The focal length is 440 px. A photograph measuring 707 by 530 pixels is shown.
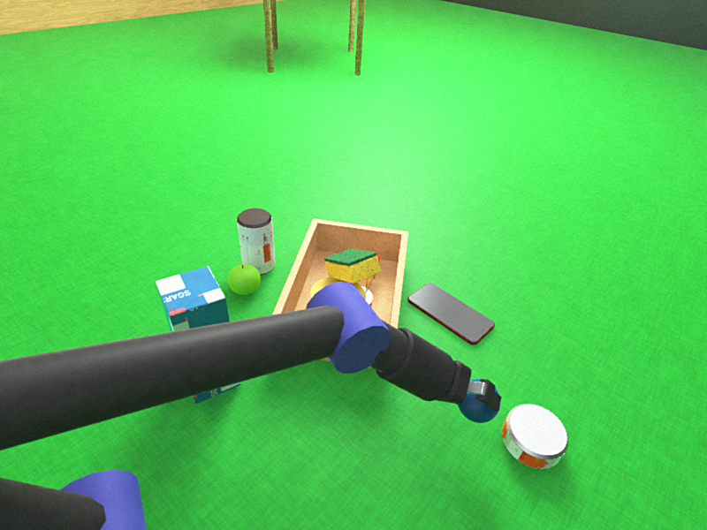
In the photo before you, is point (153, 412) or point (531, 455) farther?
point (153, 412)

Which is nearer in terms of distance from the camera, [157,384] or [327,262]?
[157,384]

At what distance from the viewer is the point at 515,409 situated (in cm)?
64.8

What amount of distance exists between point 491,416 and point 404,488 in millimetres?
149

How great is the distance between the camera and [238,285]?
2.678ft

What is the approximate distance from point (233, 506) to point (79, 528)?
26.1 centimetres

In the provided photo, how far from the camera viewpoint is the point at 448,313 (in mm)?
832

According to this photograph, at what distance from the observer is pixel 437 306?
84.3 centimetres

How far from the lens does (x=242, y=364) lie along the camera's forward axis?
0.368 metres

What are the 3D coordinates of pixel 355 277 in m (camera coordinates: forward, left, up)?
(0.765, -0.004, -0.022)

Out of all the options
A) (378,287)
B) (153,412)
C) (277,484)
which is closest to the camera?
(277,484)

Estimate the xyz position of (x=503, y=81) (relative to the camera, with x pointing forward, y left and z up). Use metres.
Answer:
(2.016, -0.679, 0.832)

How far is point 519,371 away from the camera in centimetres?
74.6

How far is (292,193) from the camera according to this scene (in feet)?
3.784

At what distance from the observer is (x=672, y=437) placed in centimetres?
66.6

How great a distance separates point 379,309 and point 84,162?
943mm

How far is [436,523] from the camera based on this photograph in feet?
1.819

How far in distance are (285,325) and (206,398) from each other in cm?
33.8

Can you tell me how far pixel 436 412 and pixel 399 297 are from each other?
19.6 centimetres

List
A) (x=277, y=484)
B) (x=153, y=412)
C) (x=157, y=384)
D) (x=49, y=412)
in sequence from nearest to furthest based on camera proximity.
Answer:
(x=49, y=412) → (x=157, y=384) → (x=277, y=484) → (x=153, y=412)

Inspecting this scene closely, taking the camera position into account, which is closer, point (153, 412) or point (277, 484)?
point (277, 484)

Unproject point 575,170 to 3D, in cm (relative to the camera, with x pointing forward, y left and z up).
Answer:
(134.8, -67.4, 28.5)

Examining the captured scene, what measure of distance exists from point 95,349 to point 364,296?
543mm
